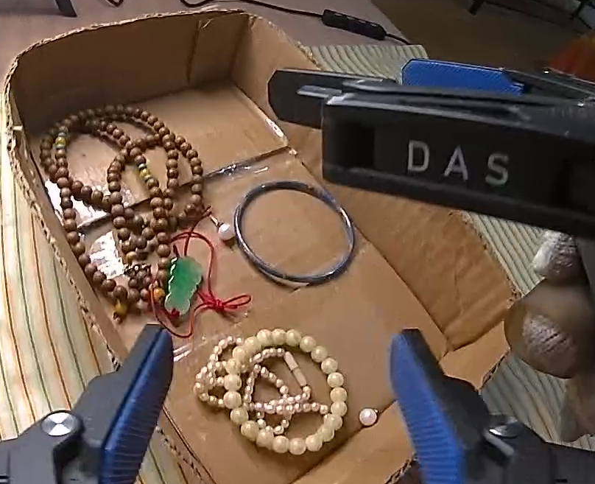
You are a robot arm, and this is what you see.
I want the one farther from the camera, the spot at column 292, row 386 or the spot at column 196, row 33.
the spot at column 196, row 33

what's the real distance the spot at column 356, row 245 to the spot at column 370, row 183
around 181 millimetres

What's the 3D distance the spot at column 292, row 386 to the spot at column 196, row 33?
around 214 millimetres

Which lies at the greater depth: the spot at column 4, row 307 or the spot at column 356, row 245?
the spot at column 356, row 245

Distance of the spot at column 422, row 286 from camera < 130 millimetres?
no

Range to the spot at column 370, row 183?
around 83 millimetres

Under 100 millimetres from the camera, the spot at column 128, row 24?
no

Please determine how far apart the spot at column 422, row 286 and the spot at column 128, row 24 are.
around 224 millimetres

